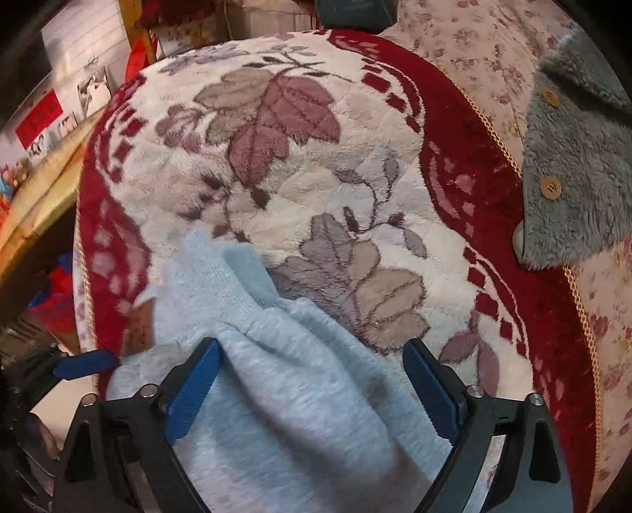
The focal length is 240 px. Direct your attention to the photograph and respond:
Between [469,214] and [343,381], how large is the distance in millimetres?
227

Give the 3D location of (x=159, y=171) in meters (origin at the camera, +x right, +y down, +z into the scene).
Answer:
(-0.136, -0.090, 0.171)

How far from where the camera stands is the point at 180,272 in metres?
0.13

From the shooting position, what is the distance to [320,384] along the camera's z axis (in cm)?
9.3

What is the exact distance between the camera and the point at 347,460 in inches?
3.19

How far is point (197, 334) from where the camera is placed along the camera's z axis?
0.361ft

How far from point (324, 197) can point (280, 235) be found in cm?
5.4

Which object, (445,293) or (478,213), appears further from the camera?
(478,213)

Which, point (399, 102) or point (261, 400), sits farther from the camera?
point (399, 102)

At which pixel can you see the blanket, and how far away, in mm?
(316, 158), 202 mm

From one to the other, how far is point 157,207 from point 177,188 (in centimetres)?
2.6

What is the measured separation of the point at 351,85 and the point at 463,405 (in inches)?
10.84

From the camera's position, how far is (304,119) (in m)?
0.19

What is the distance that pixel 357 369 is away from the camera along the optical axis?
0.387ft

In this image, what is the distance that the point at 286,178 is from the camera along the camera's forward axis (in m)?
0.20

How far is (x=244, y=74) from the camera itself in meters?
0.19

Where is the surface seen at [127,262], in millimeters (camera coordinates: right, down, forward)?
(-174, -10, 180)

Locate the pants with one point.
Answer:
(296, 395)
